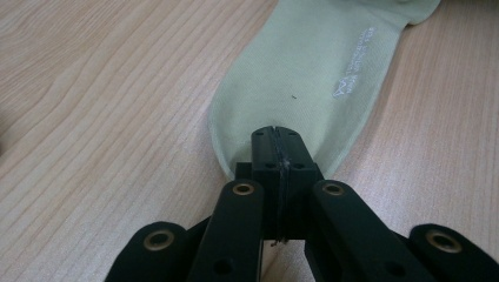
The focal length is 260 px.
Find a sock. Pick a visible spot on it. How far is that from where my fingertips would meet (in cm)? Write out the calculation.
Where the fingertips would meet: at (272, 155), depth ≈ 11.2 cm
Sock: at (306, 75), depth ≈ 12.0 cm
Ahead = object depth - fingertip depth = 12.0 - 11.2 = 0.8 cm
Right of the fingertips ≈ 1.7 cm
Down from the fingertips ≈ -3.7 cm
Total distance = √(ahead² + right² + down²) = √(0.8² + 1.7² + (-3.7)²) = 4.1 cm
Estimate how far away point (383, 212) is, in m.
0.105
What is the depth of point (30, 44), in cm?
14.5
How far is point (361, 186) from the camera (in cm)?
10.9
